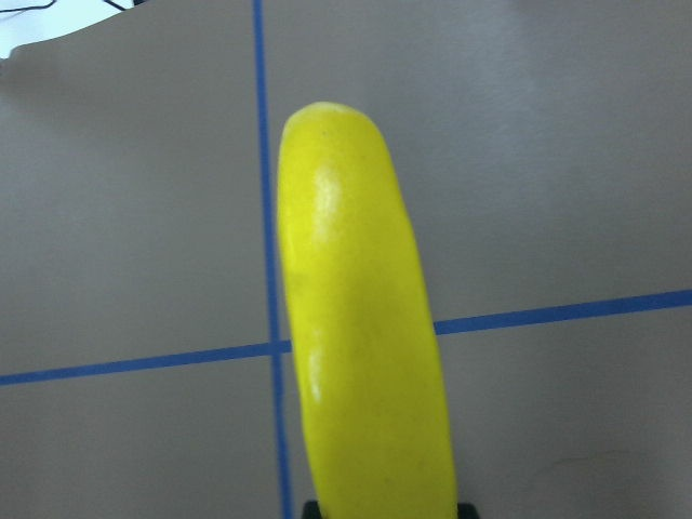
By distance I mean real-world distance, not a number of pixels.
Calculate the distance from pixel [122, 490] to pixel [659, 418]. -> I'd say 421 mm.
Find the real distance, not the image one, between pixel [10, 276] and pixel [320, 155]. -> Straight line: 533 mm.
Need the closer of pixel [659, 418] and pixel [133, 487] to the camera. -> It's pixel [659, 418].
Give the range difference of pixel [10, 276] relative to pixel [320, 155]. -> About 393 mm.
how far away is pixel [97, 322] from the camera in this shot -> 482 mm or so.
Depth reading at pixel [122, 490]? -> 432 mm from the camera.
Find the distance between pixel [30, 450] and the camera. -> 477 mm from the camera.
